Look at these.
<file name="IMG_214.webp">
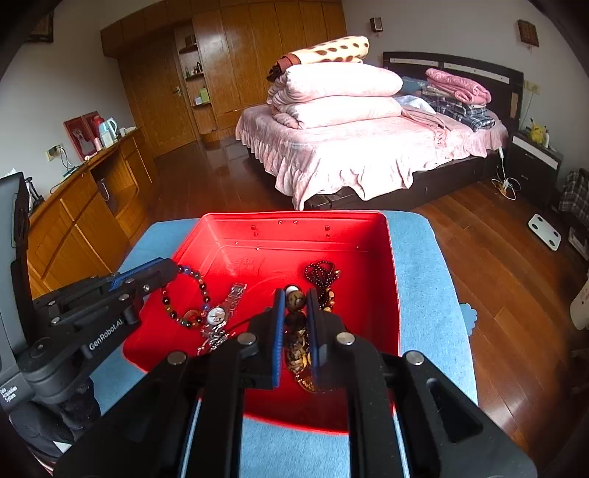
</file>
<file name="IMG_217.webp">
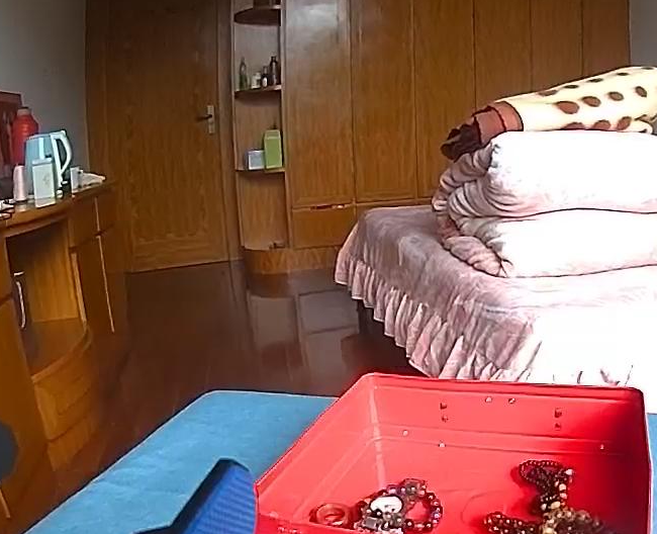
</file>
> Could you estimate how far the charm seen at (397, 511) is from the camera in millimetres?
432 mm
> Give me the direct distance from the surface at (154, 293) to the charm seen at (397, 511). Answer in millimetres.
3367 mm
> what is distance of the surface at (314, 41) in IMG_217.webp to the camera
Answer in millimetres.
3502 mm
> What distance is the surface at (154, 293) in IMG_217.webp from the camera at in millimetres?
3616 mm
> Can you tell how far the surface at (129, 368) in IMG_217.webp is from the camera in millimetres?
2396 mm
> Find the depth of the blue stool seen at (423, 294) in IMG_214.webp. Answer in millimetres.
238 mm
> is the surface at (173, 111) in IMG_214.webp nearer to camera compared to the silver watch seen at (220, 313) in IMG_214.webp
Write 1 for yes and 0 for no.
0
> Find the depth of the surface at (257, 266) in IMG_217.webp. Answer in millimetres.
3852 mm
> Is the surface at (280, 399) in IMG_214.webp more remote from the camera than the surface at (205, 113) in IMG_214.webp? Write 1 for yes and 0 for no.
0
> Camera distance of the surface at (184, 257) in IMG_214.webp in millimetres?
267 mm
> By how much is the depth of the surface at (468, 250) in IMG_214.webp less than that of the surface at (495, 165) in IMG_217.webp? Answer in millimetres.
368 mm
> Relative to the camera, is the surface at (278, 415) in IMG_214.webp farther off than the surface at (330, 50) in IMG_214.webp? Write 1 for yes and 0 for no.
0
